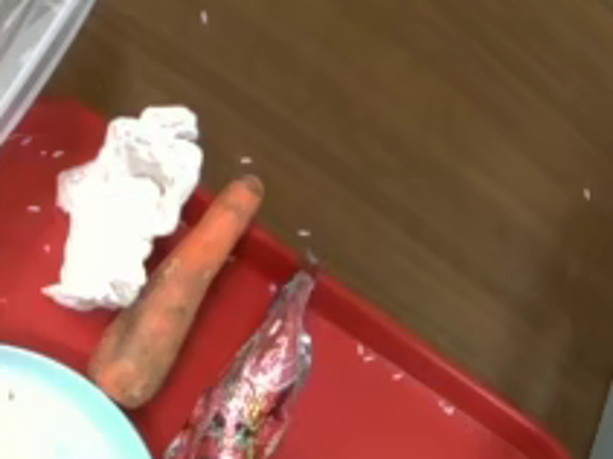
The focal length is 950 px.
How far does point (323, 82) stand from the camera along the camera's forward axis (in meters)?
0.545

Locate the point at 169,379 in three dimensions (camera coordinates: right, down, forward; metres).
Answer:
(-0.067, 0.073, 0.455)

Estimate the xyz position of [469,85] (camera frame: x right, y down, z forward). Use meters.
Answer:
(0.093, -0.086, 0.604)

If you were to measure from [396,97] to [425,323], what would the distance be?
5.17 inches

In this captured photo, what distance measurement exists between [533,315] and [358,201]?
0.444 ft

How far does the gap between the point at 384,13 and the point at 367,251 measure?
14.4 centimetres

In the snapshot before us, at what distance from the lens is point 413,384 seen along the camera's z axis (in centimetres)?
53.6

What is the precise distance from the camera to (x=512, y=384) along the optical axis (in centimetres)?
58.0

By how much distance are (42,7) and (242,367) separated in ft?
0.651

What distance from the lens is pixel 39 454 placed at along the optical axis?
406 mm

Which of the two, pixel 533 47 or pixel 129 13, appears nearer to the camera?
pixel 129 13

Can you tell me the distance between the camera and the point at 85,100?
460mm

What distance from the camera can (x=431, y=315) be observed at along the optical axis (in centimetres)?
55.6

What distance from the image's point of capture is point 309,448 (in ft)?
1.615

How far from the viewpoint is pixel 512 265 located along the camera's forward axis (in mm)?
597

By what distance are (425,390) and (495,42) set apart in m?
0.226

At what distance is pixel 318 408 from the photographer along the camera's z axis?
0.500 m

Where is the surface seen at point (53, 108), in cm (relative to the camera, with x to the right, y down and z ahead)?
(-12.0, -5.8, 43.8)

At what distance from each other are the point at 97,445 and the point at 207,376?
73 millimetres
